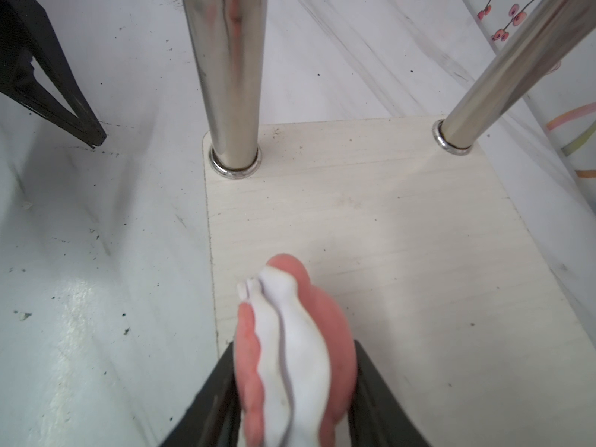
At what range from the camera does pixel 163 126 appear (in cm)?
22.3

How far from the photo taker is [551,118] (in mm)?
347

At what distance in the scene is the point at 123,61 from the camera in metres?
0.242

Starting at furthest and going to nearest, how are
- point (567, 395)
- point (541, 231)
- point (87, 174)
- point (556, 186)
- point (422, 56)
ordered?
point (422, 56) > point (556, 186) > point (541, 231) > point (87, 174) > point (567, 395)

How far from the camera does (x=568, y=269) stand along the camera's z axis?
24.4 cm

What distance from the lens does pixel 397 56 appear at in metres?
0.319

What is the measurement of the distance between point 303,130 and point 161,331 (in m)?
0.157

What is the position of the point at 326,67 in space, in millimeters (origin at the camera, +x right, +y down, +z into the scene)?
(34, -172, 289)

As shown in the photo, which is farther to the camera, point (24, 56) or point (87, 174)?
point (87, 174)

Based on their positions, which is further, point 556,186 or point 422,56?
point 422,56

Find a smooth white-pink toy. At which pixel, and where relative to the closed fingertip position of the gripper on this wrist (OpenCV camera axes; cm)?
[288, 309], offset (0.1, -2.5, -2.9)

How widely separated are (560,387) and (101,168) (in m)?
0.322

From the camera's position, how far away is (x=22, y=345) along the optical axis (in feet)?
0.499

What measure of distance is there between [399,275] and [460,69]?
335 millimetres

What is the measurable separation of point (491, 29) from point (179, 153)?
0.534 meters

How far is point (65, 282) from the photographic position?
6.59 inches

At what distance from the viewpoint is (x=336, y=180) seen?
0.511 ft

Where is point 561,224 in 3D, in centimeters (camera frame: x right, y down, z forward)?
(27.0, 0.0, 26.3)

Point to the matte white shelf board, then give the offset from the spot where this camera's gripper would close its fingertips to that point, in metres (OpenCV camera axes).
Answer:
(389,216), offset (0.058, -0.050, 0.056)
